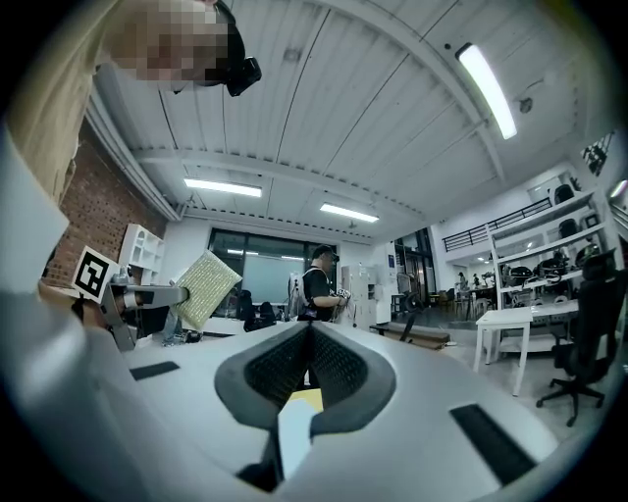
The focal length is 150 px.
Question: delta depth the spot at x=325, y=213 vs the spot @ x=206, y=289?
Answer: 354 cm.

Question: What depth would a depth sensor at the camera report for the spot at x=441, y=181?
Answer: 219 cm.

Question: What is the depth value of the spot at x=297, y=159?
Answer: 215 cm.

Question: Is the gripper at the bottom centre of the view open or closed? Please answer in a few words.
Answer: Closed or nearly closed

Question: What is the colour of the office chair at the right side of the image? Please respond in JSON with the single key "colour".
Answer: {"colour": "black"}

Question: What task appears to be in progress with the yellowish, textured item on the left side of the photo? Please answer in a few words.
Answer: Holding up the textured item

